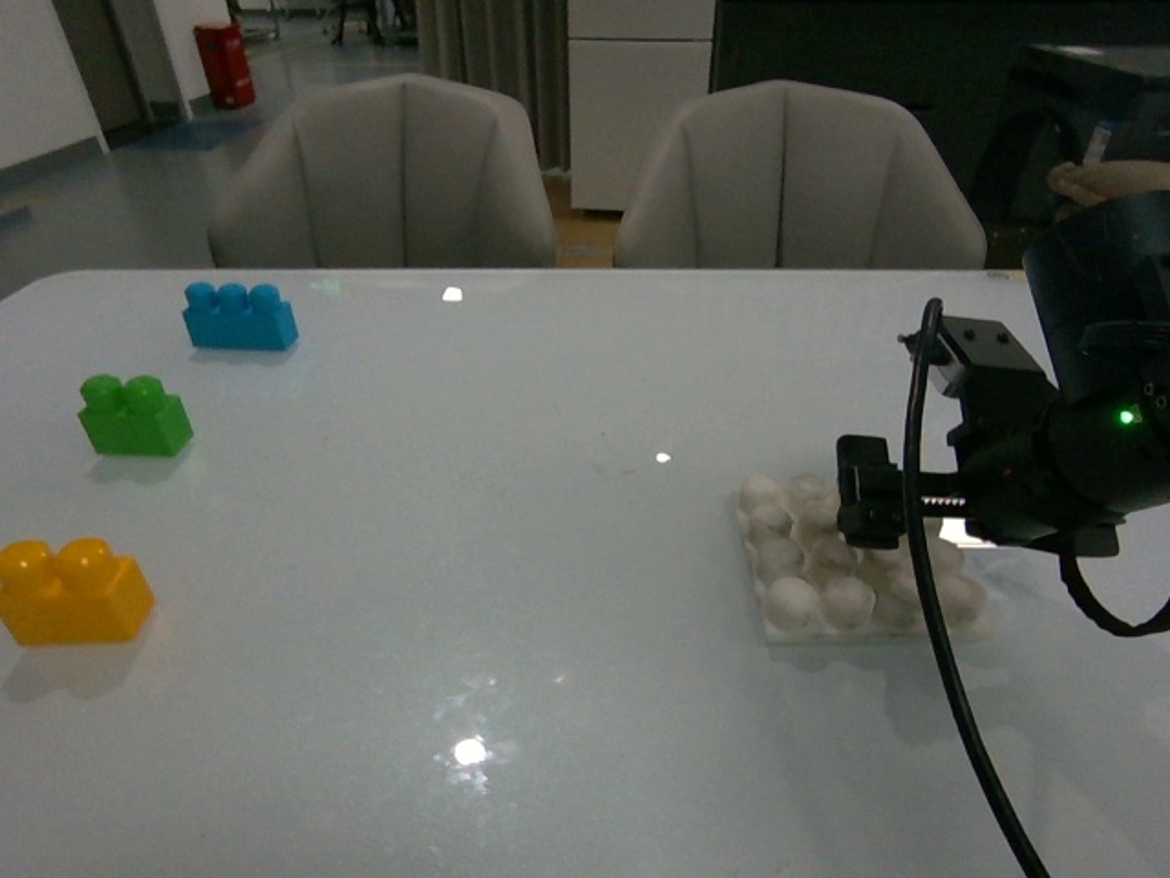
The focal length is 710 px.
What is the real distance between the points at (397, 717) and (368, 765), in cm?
2.6
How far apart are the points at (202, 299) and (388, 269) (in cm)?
46.7
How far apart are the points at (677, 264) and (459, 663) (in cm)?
65.5
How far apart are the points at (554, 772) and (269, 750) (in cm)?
14.7
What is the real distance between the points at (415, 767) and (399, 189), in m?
0.88
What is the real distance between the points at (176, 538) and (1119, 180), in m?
1.97
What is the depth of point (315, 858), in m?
0.31
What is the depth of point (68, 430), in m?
0.55
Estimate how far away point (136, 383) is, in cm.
53.2
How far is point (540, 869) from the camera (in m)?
0.32
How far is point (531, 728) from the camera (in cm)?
36.2
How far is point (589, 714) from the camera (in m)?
0.37
